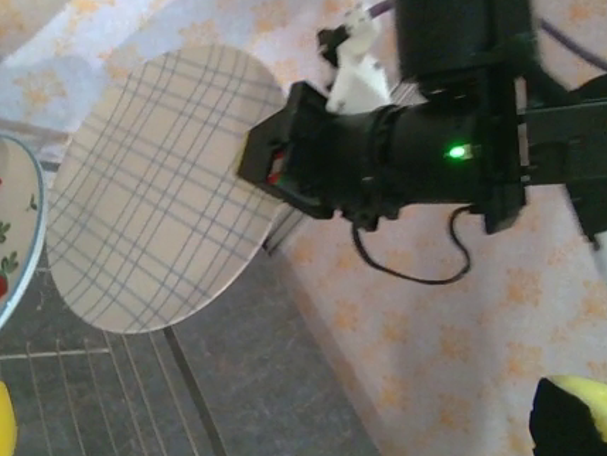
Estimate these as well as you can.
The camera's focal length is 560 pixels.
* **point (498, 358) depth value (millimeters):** 752
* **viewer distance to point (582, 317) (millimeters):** 693
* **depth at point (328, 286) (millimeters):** 949
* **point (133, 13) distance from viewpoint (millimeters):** 581
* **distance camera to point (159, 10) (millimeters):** 594
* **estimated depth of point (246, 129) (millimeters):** 409
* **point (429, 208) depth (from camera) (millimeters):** 839
